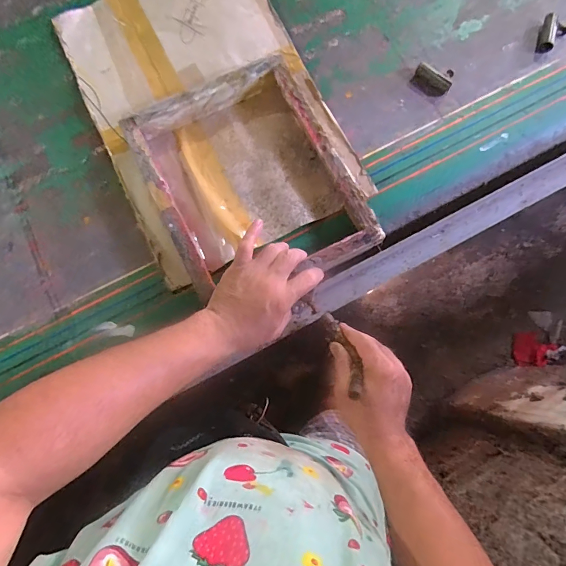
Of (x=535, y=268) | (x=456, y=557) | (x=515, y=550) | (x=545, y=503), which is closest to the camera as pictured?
(x=456, y=557)

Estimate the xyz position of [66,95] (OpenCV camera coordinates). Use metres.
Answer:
(-0.364, -0.315, 0.635)

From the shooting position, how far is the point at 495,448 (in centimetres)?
93.6

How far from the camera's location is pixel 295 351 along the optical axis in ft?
4.693

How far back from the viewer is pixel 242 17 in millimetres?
643

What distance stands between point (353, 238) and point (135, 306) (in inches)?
12.81

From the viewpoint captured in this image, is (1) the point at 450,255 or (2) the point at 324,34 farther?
(1) the point at 450,255

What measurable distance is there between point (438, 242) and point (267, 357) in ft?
3.112

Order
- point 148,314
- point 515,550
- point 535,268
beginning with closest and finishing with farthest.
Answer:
point 148,314 < point 515,550 < point 535,268

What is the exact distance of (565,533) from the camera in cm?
58.6

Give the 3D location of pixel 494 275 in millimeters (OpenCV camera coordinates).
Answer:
(839, -28, 1489)

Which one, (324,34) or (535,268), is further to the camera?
(535,268)

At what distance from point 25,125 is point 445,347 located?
140.2 cm

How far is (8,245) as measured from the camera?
0.576 meters

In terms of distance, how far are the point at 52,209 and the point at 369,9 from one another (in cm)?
63.0

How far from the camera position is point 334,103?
0.618 metres

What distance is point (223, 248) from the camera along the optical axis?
0.550m

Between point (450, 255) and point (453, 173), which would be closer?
point (453, 173)

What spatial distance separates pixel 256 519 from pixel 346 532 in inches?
3.25

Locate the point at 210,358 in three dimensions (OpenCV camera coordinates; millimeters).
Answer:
(-81, 84, 415)

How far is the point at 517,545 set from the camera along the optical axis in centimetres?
60.8

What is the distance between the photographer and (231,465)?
37.5 cm

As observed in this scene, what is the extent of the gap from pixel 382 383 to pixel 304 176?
32.7 centimetres
